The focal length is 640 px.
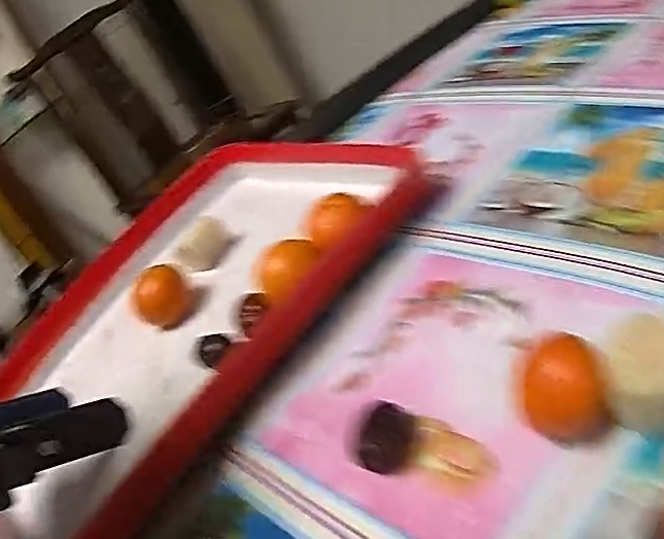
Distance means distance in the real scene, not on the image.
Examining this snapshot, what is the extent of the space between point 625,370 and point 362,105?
0.419m

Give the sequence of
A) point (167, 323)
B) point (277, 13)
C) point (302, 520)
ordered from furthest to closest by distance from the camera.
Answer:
1. point (277, 13)
2. point (167, 323)
3. point (302, 520)

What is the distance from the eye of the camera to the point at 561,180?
31.7 centimetres

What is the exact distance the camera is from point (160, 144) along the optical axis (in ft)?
5.954

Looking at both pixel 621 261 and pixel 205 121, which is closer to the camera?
pixel 621 261

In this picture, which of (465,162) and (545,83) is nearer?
(465,162)

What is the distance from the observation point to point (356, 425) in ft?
0.817

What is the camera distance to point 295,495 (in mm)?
235

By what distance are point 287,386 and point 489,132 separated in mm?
214

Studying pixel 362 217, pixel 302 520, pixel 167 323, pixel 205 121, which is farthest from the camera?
pixel 205 121

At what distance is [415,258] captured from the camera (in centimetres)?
32.2

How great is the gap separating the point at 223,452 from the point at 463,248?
0.494 feet

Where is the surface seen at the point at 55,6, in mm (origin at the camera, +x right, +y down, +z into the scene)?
(-951, -895, 1849)

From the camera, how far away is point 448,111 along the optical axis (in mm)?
449

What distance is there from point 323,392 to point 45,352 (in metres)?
0.240

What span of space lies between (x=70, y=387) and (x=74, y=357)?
0.033m

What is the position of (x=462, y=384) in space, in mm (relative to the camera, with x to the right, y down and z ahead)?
(51, 44, 239)

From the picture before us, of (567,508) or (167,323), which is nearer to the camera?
(567,508)

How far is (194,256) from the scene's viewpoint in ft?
1.277

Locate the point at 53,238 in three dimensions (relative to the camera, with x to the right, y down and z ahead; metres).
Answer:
(-0.953, -0.136, 2.011)

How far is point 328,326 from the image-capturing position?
1.018 feet

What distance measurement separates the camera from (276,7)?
84.11 inches

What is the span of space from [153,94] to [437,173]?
1.750 m
